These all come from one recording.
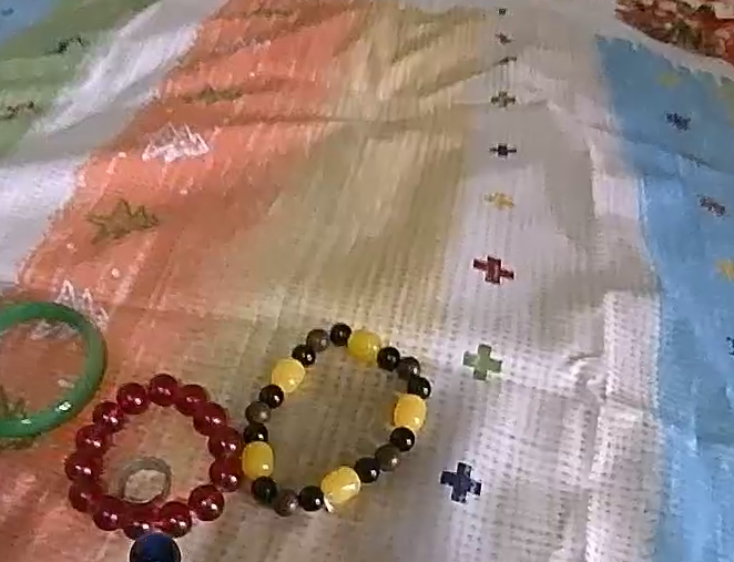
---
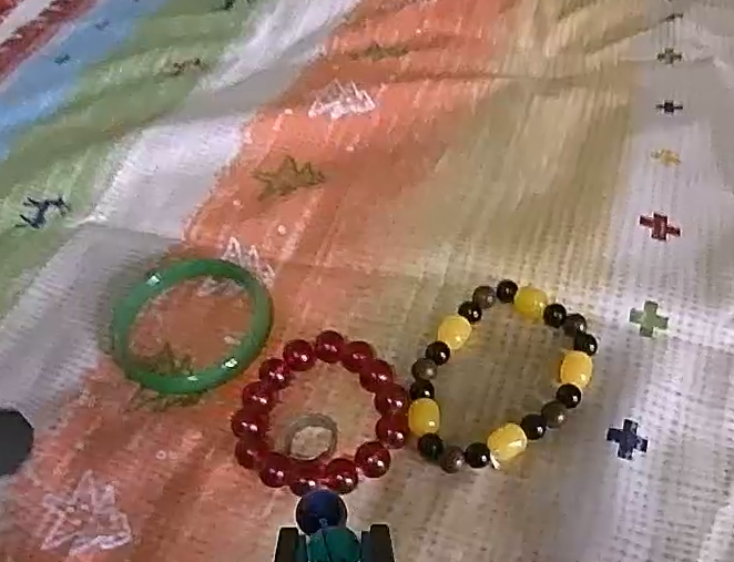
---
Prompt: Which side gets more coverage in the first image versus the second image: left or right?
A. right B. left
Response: A. right

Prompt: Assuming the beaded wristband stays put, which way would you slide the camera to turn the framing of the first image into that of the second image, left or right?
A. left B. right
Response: A. left

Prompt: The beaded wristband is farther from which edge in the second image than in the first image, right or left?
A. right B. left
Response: B. left

